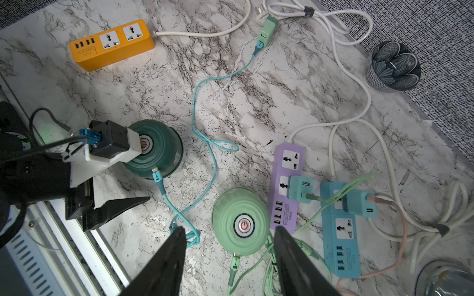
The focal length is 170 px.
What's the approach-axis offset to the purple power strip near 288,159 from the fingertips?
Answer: 230 millimetres.
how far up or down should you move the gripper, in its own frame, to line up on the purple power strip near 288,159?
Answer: Down: 92 millimetres.
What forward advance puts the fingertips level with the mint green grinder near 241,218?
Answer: 98 millimetres.
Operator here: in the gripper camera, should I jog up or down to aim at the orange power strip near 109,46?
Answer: Up.
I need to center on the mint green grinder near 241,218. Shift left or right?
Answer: Right.
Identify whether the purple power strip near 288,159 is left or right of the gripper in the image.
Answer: Right.
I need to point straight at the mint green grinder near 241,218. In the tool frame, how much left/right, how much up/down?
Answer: Right: 12 millimetres / down: 99 millimetres.
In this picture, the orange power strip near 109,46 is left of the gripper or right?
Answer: Left.
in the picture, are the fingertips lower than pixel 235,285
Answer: No.
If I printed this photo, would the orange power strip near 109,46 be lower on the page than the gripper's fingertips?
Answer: No.
